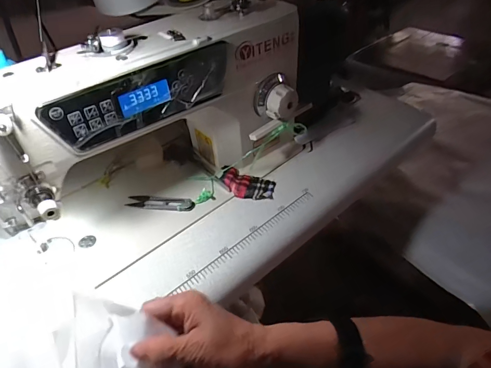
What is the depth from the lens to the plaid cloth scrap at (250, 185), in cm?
50.5
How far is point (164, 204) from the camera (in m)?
0.487
